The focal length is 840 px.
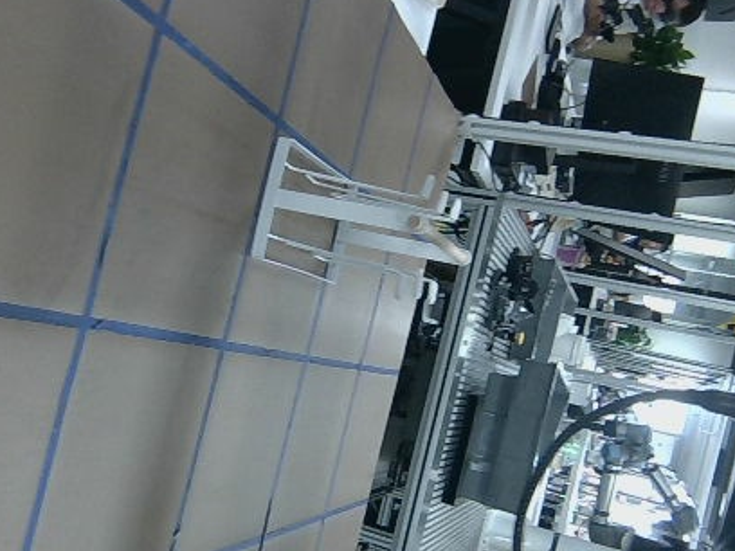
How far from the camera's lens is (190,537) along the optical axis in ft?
2.844

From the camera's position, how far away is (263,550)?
1.075 meters

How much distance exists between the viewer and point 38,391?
0.594 m

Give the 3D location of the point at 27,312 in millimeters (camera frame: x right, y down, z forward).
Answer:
(-237, 25, 567)

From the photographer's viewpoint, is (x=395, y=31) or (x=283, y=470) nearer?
(x=283, y=470)

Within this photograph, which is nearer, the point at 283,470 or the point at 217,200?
the point at 217,200

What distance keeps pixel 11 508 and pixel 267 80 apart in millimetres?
473

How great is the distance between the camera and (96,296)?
637 mm

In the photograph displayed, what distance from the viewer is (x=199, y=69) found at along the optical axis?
717 millimetres

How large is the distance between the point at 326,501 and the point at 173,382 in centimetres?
57.7

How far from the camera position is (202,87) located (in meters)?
0.725

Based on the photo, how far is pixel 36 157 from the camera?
1.803 ft

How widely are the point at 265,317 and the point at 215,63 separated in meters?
0.309

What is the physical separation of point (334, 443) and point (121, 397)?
2.002ft

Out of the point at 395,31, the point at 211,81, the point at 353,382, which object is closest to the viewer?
the point at 211,81

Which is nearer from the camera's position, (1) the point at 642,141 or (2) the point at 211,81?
(2) the point at 211,81

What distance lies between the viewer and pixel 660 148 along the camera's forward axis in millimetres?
1501

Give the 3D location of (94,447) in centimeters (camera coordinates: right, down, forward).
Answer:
(-22.7, 14.3, 67.4)

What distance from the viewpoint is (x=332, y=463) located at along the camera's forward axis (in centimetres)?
127.5

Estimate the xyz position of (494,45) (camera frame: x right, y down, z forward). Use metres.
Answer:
(0.324, -0.591, 2.229)

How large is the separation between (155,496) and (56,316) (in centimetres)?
26.3

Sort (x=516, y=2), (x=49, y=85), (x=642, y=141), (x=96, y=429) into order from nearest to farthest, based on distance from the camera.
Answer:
(x=49, y=85)
(x=96, y=429)
(x=642, y=141)
(x=516, y=2)

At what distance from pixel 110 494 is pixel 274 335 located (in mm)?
314
